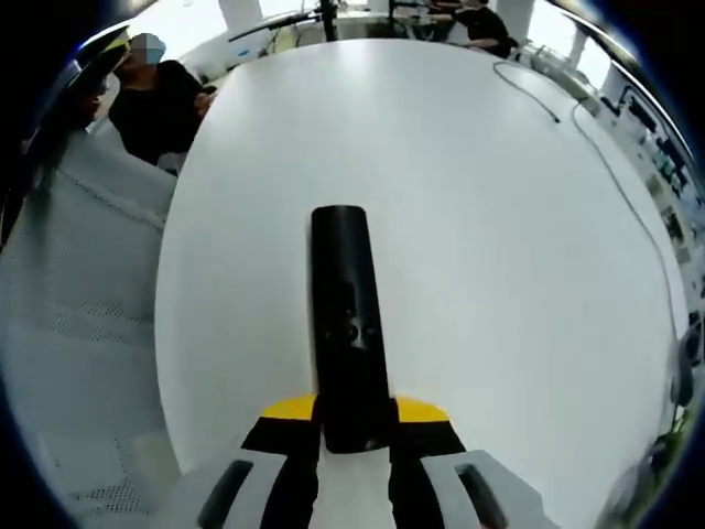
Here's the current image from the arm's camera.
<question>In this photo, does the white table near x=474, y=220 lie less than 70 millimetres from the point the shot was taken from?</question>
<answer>no</answer>
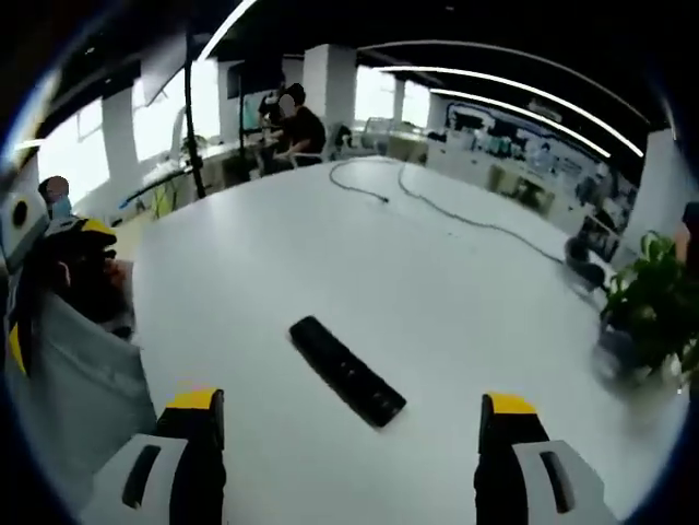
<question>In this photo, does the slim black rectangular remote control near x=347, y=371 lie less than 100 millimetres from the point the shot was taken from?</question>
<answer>no</answer>
